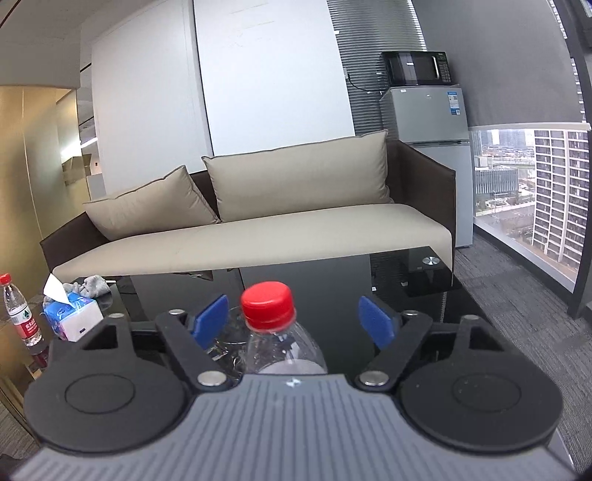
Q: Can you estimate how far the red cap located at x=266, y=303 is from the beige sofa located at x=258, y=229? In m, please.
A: 1.084 m
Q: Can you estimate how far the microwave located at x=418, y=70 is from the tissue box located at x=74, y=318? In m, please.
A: 2.041 m
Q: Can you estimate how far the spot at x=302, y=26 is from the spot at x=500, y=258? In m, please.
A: 1.942 m
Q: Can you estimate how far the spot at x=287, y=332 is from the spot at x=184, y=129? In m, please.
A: 1.961 m
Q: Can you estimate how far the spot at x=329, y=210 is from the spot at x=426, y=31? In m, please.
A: 1.750 m
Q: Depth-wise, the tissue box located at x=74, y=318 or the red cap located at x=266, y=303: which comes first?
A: the red cap
